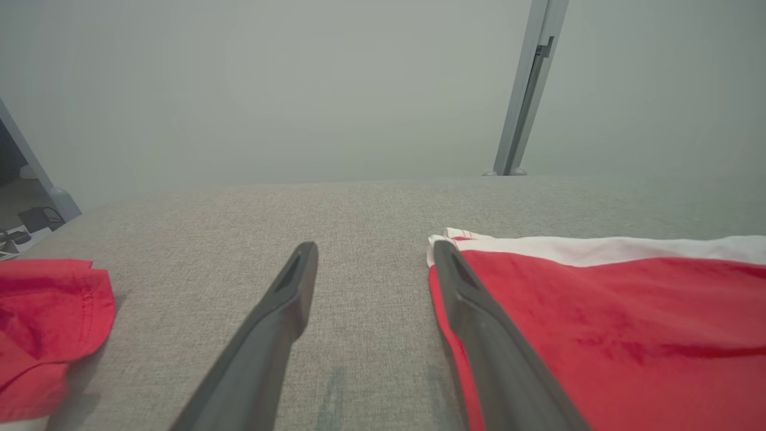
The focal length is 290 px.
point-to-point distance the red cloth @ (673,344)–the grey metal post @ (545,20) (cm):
58.9
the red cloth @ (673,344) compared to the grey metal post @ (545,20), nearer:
red cloth
